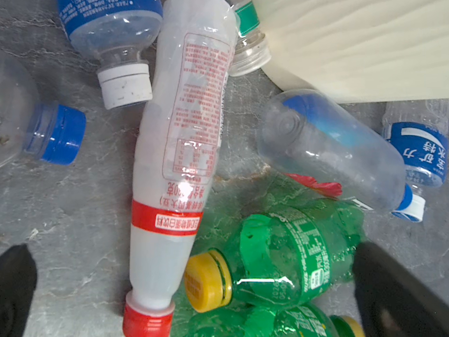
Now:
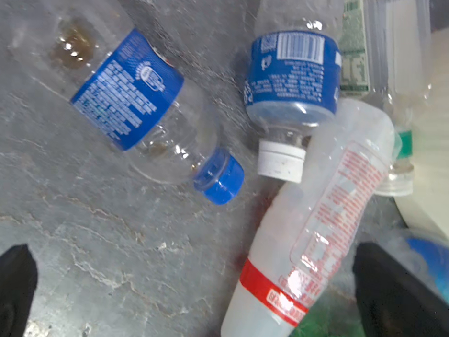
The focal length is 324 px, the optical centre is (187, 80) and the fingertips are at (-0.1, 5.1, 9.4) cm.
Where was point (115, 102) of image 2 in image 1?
out of view
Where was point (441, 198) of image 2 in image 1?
[294, 53]
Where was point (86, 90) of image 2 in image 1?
out of view
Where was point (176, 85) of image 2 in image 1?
out of view
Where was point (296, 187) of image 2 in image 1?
[153, 104]
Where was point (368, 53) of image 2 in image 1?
out of view
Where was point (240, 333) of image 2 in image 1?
[147, 269]
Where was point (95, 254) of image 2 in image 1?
out of view
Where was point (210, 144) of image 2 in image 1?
[15, 102]
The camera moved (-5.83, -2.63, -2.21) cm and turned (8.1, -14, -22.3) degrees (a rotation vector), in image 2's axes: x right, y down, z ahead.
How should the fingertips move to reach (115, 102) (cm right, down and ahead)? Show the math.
Same point in image 1: out of view, so can't triangulate
Estimated depth ~ 17.2 cm
Right of the camera = (x - centre x) * depth / focal length = (115 - 187) * 17.2 / 324 = -3.8 cm
Down from the camera = (y - centre y) * depth / focal length = (102 - 80) * 17.2 / 324 = 1.2 cm
From the fingertips = (right, down, depth) - fingertips = (-3.8, 1.2, 17.2) - (-0.1, 5.1, 9.4) = (-3.7, -3.9, 7.8) cm
Between the fingers? no
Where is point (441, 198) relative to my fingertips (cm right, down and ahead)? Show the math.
Same point in image 1: (294, 53)
Lens distortion: small
Corrected for the turn = (294, 53) rotated by (-8.1, 14, 22.3) degrees = (384, 162)
Parallax in x = 384 - 441 = -57 px
Pixels from centre = 384 - 187 = 197 px
Depth = (focal length * move right - pixels from centre * move ahead) / parallax = (324 * (-5.83) - 197 * (-2.21)) / (-57) = (-1888.92 - (-435.37)) / (-57) = -1453.55 / (-57) = 25.5 cm
Right of the camera ~ 20.0 cm
Down from the camera ~ 8.7 cm
From the fingertips = (right, down, depth) - fingertips = (20.0, 8.7, 25.5) - (-0.1, 5.1, 9.4) = (20.1, 3.6, 16.1) cm
Between the fingers? no
